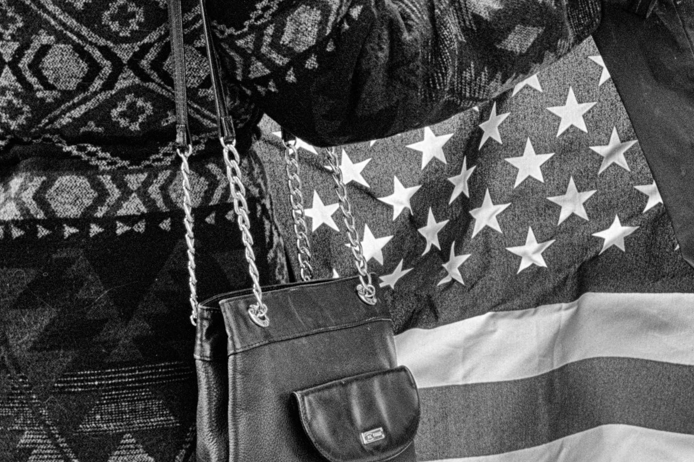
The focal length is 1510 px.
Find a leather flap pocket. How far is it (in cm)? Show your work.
Location: (361, 416)
Opposite edges: (305, 428), (419, 405)
Apparent span = √((419 − 305)² + (428 − 405)²) = 116 px
Real span ≈ 12.0 cm
Distance = focal length × real span ÷ apparent span = 1510 × 12.0 ÷ 116 = 156.2 cm
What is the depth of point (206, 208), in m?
1.530
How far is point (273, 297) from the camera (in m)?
1.540
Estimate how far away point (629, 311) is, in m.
2.299
